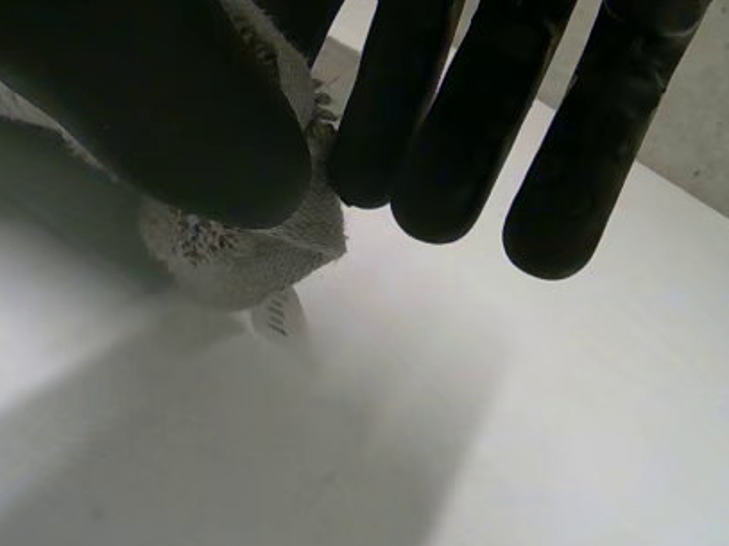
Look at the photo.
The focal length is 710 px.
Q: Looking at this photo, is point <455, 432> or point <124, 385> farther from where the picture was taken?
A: Point <455, 432>
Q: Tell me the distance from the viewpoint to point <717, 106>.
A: 0.610m
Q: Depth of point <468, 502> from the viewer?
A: 0.192m
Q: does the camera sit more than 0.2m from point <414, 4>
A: No
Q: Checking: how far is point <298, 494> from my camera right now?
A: 0.166m
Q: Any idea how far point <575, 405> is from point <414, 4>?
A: 0.172m
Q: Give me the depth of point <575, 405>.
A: 0.258m
